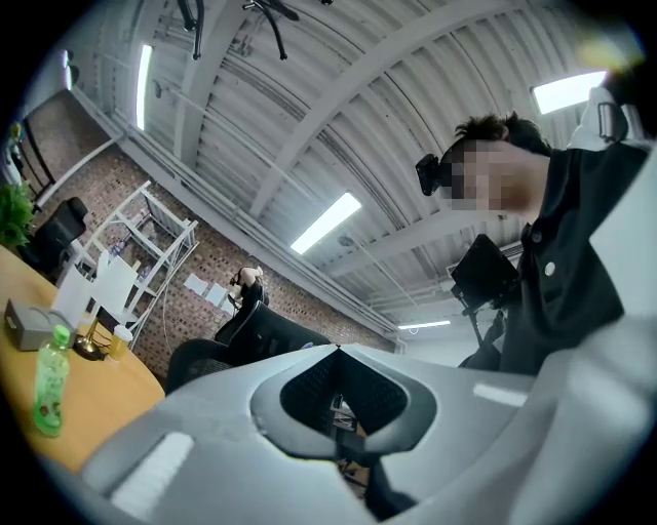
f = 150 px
foreground pick, the black office chair @ (272, 333) vs the lit strip light @ (324, 221):
the black office chair
foreground pick, point (227, 218) vs point (370, 284):
point (227, 218)
